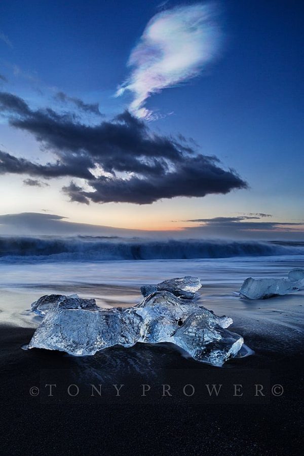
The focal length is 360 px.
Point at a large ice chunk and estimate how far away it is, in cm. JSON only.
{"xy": [139, 329], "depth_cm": 215.4}
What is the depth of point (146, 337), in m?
2.14
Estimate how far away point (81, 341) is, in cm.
193.1
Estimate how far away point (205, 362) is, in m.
1.82
